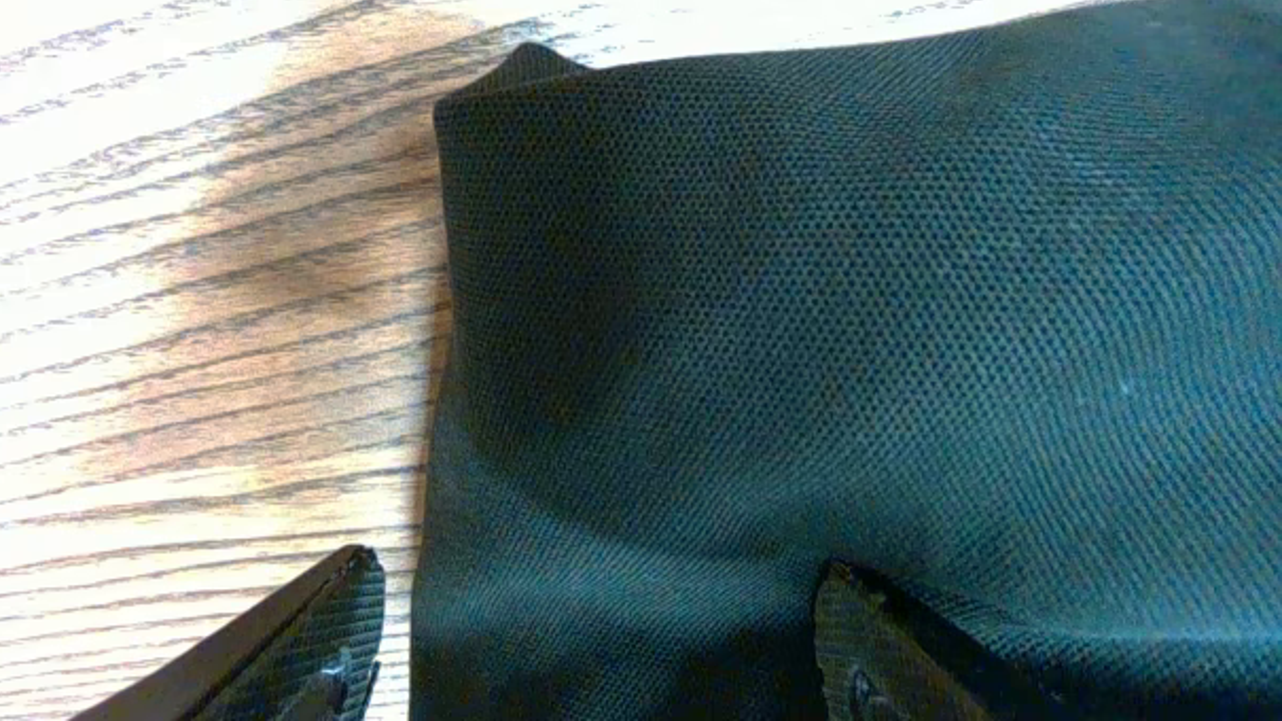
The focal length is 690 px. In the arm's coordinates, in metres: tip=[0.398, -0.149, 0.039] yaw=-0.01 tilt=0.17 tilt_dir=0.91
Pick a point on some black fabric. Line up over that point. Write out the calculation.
Black fabric: pixel (869, 278)
Going straight down, the gripper lands at: (598, 576)
Gap right in the image: about 0.028 m
Gap up in the image: about 0.046 m
Image right, in the arm's axes = (cos(yaw), sin(yaw)) = (cos(-0.01), sin(-0.01)) = (1.000, -0.010)
Image up, in the arm's axes = (-sin(yaw), cos(yaw)) = (0.010, 1.000)
Move = gap right * image right + gap up * image up = 0.028 * (1.000, -0.010) + 0.046 * (0.010, 1.000) = (0.028, 0.046) m
Target = tip + move = (0.398, -0.149) + (0.028, 0.046) = (0.426, -0.103) m
Distance to move = sqrt(0.028^2 + 0.046^2) = 0.054 m
Lined up already (within 0.02 m)? 0.054 >= 0.02, so no
